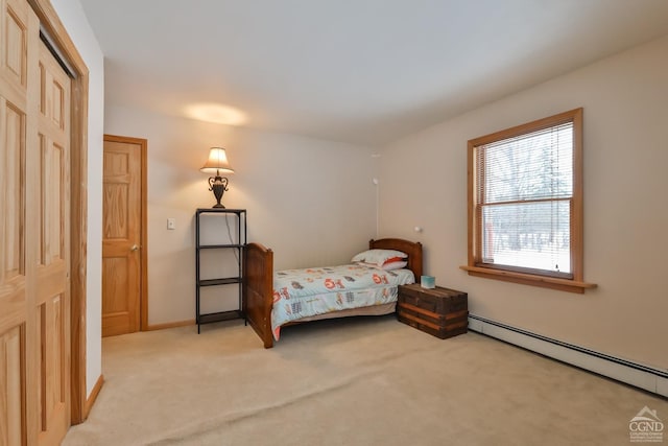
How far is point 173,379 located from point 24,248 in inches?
60.6

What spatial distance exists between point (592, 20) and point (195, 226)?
383cm

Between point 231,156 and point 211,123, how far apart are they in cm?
43

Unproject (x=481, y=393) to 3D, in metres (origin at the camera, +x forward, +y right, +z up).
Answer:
(2.09, 1.01, -1.16)

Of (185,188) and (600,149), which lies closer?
(600,149)

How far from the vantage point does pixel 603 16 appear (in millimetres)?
1841

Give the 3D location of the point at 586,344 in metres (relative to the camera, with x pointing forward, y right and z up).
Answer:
(2.43, 2.00, -0.96)

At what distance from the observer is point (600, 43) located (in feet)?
6.98

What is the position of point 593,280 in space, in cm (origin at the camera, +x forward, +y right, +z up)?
(240, 203, -45)

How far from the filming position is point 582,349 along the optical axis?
2438 millimetres

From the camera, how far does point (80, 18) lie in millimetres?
1784

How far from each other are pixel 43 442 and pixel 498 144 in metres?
3.92

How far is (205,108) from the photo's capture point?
3250mm

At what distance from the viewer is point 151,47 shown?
2.17 metres

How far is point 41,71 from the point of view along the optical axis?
1.42 metres

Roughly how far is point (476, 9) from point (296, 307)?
273cm

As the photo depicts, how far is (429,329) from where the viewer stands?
10.6 feet

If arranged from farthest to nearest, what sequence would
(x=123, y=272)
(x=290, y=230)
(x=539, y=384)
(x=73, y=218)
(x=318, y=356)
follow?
(x=290, y=230) → (x=123, y=272) → (x=318, y=356) → (x=539, y=384) → (x=73, y=218)

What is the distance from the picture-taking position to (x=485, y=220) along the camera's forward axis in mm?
3262

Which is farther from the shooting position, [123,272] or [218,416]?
[123,272]

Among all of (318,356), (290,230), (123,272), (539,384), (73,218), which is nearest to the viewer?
(73,218)

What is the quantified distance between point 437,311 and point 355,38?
2.60 metres

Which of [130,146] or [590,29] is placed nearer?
[590,29]
